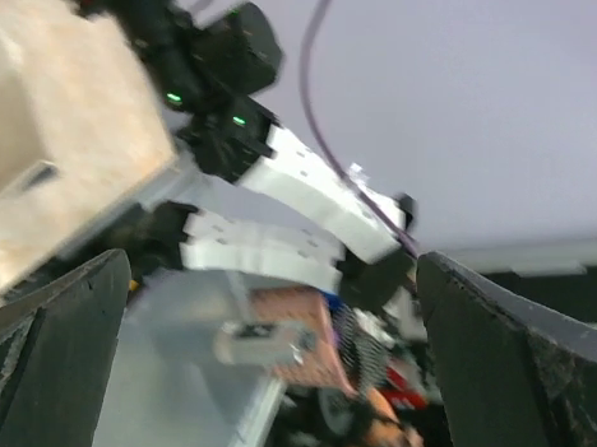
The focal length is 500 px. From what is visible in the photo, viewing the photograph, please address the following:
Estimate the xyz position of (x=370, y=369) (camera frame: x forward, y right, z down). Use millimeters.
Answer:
(1141, 159, 327)

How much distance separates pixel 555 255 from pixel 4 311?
2.918 feet

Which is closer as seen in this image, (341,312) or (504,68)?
(504,68)

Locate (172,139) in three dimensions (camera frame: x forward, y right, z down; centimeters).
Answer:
(87.8, -22.6, -15.1)

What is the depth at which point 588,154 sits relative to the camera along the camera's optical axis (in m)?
0.761

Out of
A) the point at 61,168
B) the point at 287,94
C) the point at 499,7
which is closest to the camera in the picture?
the point at 61,168

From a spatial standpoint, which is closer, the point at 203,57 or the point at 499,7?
the point at 203,57

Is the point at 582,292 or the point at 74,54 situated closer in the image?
the point at 74,54

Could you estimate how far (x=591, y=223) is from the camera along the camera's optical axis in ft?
2.673

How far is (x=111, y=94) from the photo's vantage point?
73.7 centimetres

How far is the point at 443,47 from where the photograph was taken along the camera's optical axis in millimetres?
734

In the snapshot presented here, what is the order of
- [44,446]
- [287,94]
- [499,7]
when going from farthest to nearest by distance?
[287,94]
[499,7]
[44,446]

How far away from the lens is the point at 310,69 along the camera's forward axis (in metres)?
0.800

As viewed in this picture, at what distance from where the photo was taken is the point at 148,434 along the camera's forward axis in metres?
0.732

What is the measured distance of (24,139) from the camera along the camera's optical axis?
11.96 inches

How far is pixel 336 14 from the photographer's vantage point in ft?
2.455

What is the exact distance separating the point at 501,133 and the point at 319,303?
46.6cm

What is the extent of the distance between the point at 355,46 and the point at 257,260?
38.3 centimetres

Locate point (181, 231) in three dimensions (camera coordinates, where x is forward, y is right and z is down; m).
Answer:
(0.611, -0.145, 0.009)

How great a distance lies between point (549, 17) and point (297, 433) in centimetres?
196.4

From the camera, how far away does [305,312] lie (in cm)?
101.3

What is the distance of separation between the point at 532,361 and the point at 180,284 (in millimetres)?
800

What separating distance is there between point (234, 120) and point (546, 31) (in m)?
0.495
